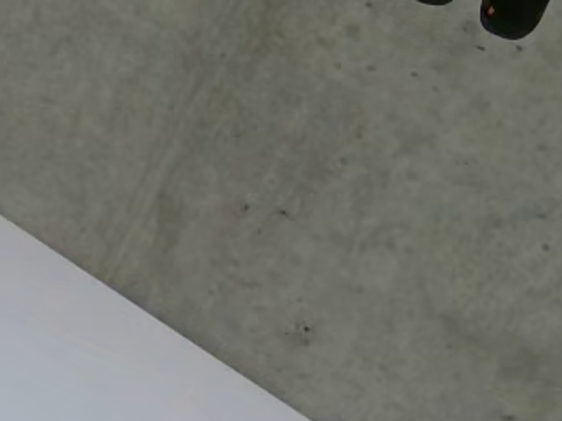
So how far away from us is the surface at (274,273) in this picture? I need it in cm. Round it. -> Around 69 centimeters.
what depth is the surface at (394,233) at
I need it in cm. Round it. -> Around 66 centimeters.
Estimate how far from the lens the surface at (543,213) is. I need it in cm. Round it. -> Around 63 centimeters.
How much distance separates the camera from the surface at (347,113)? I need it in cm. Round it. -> Around 66 centimeters.
